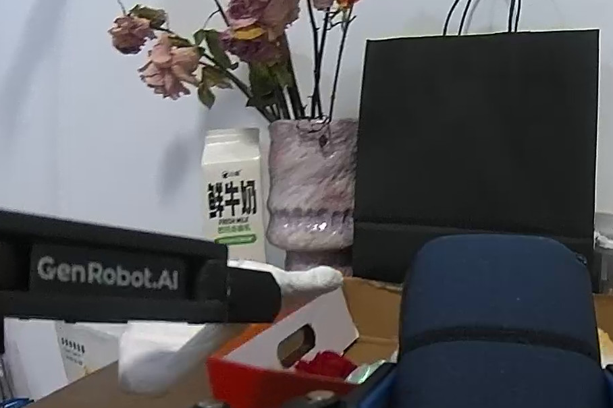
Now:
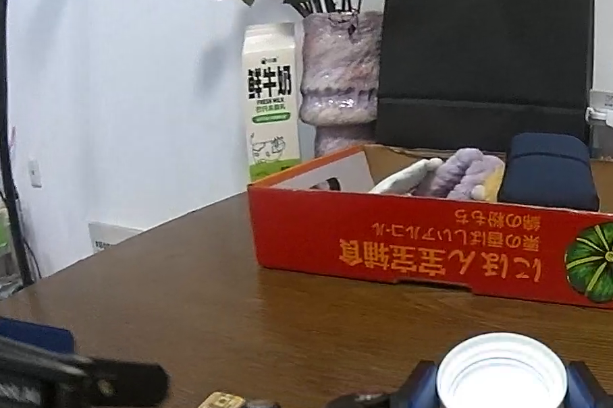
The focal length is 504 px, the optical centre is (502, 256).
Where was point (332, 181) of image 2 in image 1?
[306, 329]
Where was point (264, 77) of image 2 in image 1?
[226, 194]
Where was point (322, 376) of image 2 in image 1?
out of view
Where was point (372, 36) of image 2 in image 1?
[346, 147]
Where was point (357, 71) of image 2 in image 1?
[330, 189]
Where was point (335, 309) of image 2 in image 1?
out of view
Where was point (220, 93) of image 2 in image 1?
[183, 196]
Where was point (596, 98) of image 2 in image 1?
[602, 220]
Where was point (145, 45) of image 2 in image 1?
[107, 135]
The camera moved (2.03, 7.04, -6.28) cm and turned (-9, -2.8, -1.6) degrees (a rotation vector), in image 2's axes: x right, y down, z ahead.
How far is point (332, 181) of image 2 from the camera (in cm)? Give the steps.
Same point in image 1: (306, 329)
Lens distortion: too large to triangulate
Depth ≈ 50.0 cm
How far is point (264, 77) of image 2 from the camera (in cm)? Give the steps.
Same point in image 1: (226, 194)
Lens distortion: too large to triangulate
Depth ≈ 56.2 cm
